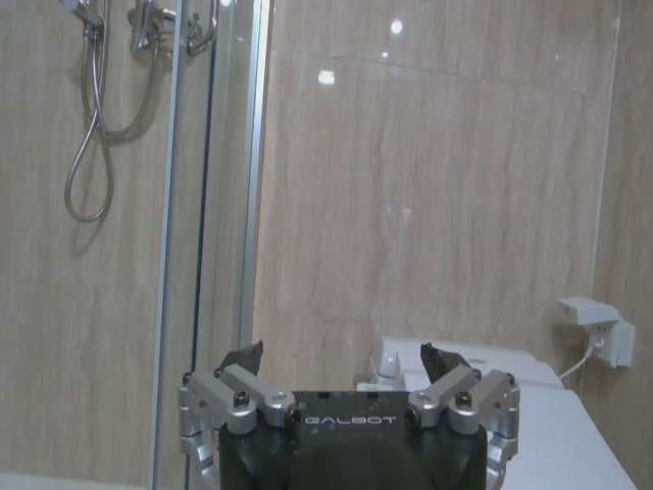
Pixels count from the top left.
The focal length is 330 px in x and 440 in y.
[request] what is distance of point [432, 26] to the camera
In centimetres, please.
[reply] 95.5
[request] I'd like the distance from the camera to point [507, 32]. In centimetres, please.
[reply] 96.5
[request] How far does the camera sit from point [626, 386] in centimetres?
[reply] 88.1
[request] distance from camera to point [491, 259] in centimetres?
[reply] 96.7
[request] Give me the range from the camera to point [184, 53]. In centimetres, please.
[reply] 50.9
